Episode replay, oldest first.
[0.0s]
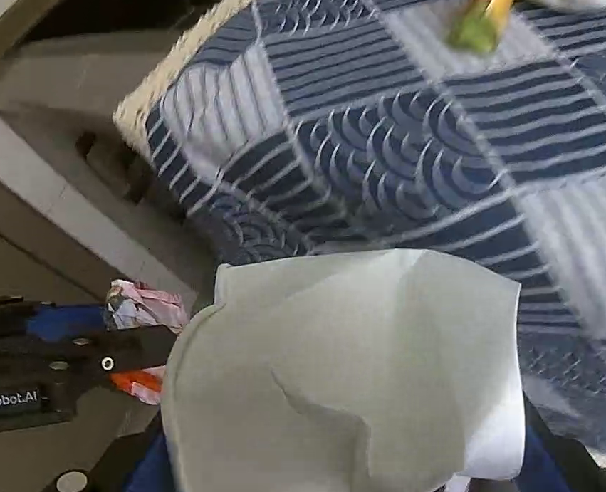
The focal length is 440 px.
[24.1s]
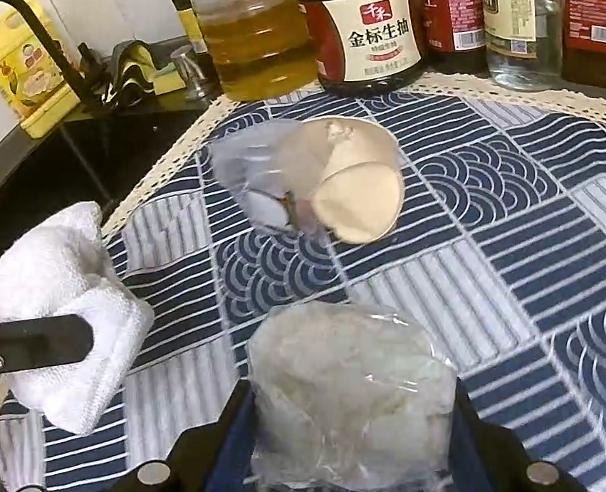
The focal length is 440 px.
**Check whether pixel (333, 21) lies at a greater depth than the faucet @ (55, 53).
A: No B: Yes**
A: No

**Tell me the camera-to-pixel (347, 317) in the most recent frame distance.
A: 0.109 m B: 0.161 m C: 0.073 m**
A: 0.109 m

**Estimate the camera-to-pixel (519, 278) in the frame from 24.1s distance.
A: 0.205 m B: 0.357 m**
A: 0.205 m

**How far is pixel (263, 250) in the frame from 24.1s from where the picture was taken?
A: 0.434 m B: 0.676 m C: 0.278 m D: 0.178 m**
C: 0.278 m

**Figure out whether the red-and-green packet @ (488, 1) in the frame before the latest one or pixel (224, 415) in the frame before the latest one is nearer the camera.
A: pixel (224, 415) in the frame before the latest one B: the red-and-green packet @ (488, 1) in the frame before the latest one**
A: pixel (224, 415) in the frame before the latest one

